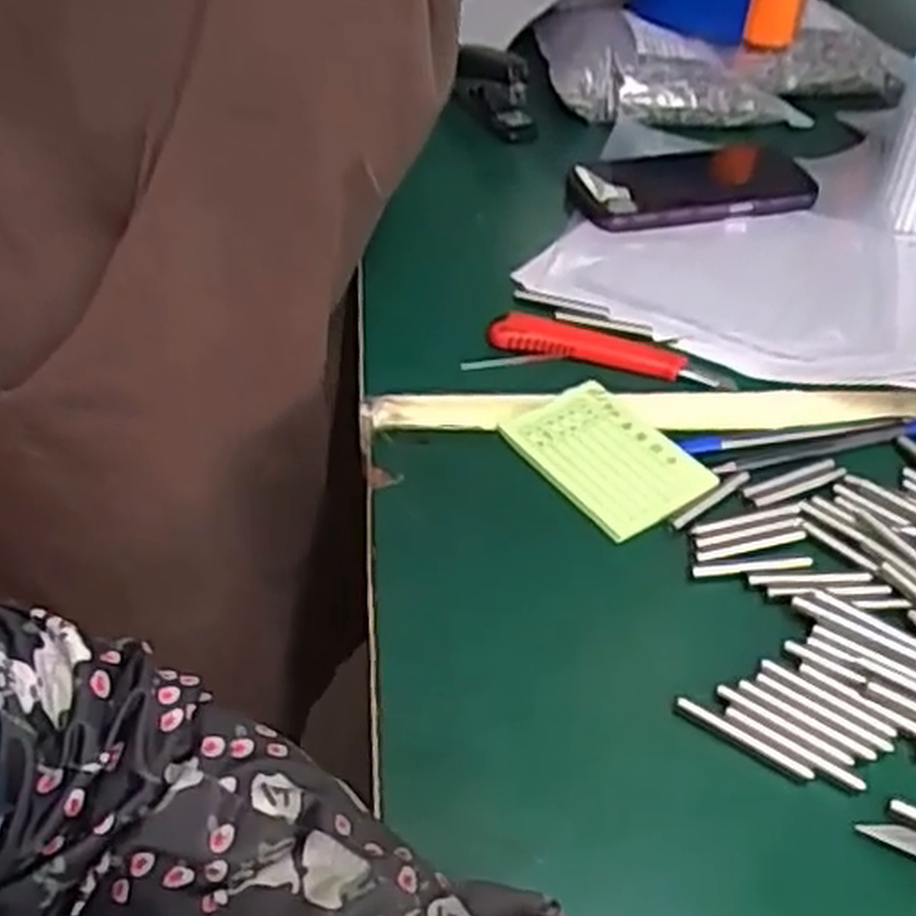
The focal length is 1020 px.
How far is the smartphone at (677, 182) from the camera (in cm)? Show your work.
Edge pixels: (567, 202), (808, 174)
Physical size across the line of sight ≈ 17.2 cm
Apparent size = sqrt((808 - 567)^2 + (202 - 174)^2) = 243 px
Depth = focal length * physical size / apparent size = 1020 * 17.2 / 243 = 72.2 cm
